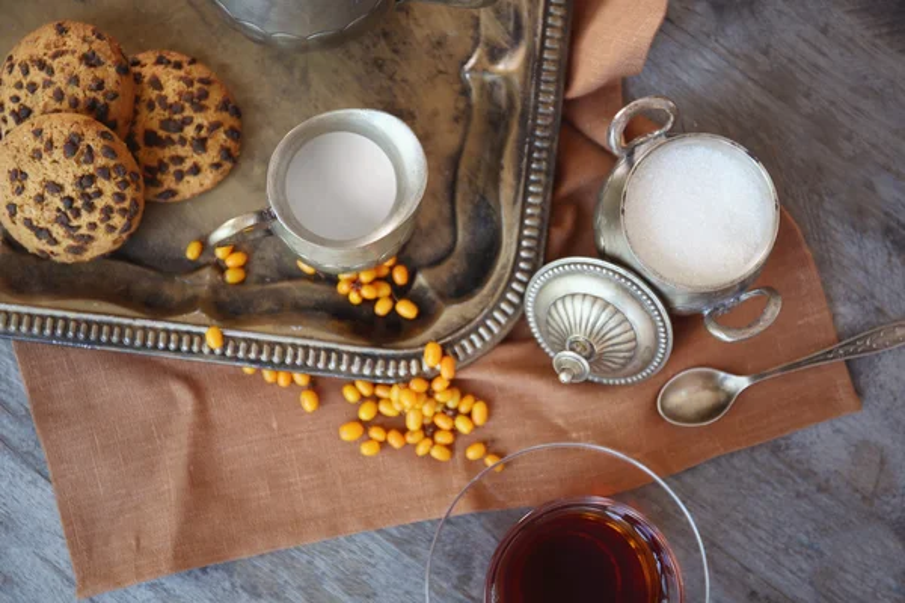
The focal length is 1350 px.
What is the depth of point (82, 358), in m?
0.608
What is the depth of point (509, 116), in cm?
60.6
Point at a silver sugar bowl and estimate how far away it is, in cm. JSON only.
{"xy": [622, 238], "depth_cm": 56.3}
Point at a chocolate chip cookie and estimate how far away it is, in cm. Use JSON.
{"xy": [181, 125], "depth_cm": 58.1}
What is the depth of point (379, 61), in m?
0.607
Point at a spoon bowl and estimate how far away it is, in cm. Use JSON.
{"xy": [699, 397], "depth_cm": 61.7}
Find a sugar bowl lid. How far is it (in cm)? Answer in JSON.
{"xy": [598, 321], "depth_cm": 58.2}
